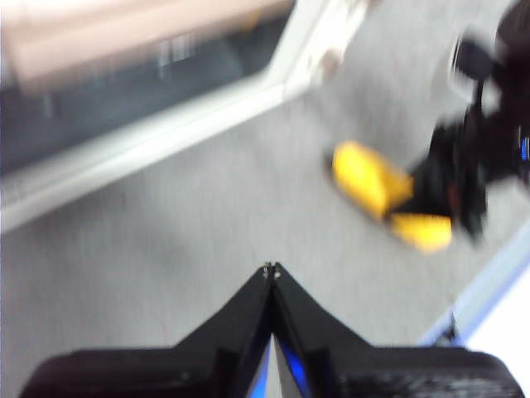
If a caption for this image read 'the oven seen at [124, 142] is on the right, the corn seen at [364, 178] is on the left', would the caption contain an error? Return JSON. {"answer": "yes"}
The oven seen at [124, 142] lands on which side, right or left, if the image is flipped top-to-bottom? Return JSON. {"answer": "left"}
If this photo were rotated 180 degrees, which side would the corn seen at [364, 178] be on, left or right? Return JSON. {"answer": "left"}
